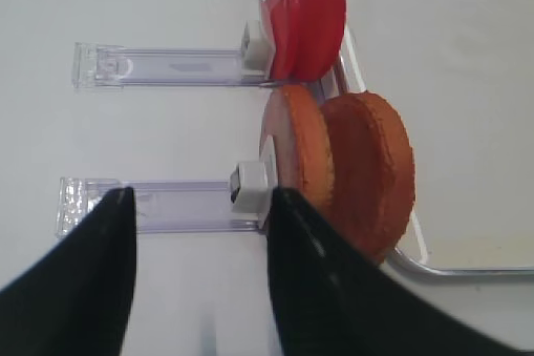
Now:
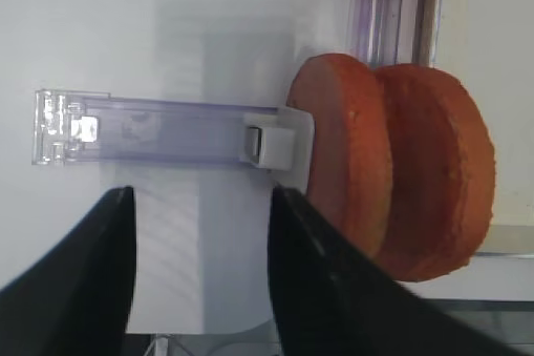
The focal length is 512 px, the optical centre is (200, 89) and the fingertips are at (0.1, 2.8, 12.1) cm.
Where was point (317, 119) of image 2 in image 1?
[275, 138]
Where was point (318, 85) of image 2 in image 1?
[271, 114]
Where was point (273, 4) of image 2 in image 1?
[236, 114]
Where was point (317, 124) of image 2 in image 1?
[275, 142]
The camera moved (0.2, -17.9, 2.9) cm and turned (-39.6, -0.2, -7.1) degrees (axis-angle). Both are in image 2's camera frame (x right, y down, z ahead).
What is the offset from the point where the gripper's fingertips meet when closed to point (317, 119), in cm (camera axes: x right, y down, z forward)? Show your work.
In image 1: (275, 138)
Lens distortion: small
Corrected for the turn = (275, 138) rotated by (39.6, 0.2, 7.1) degrees = (309, -245)
Disparity in y = -245 - 119 = -364 px
Pixels from centre = -245 - 89 = -334 px
Depth = (focal length * move down - pixels from centre * move ahead) / disparity = (512 * (-17.9) - (-334) * 2.9) / (-364) = (-9164.8 - (-968.6)) / (-364) = -8196.2 / (-364) = 22.5 cm
Right of the camera = (x - centre x) * depth / focal length = (317 - 200) * 22.5 / 512 = 5.1 cm
Down from the camera = (y - centre y) * depth / focal length = (119 - 89) * 22.5 / 512 = 1.3 cm
From the fingertips = (right, down, depth) - fingertips = (5.1, 1.3, 22.5) - (0.1, 2.8, 12.1) = (5.0, -1.5, 10.4) cm
If I closed now, would that point be between the fingertips? no
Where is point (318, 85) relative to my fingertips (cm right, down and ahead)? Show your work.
In image 1: (271, 114)
Lens distortion: small
Corrected for the turn = (271, 114) rotated by (39.6, 0.2, 7.1) degrees = (312, -280)
Disparity in y = -280 - 85 = -365 px
Pixels from centre = -280 - 89 = -369 px
Depth = (focal length * move down - pixels from centre * move ahead) / disparity = (512 * (-17.9) - (-369) * 2.9) / (-365) = (-9164.8 - (-1070.1)) / (-365) = -8094.7 / (-365) = 22.2 cm
Right of the camera = (x - centre x) * depth / focal length = (318 - 200) * 22.2 / 512 = 5.1 cm
Down from the camera = (y - centre y) * depth / focal length = (85 - 89) * 22.2 / 512 = -0.2 cm
From the fingertips = (right, down, depth) - fingertips = (5.1, -0.2, 22.2) - (0.1, 2.8, 12.1) = (5.0, -3.0, 10.1) cm
If I closed now, would that point be between the fingertips? no
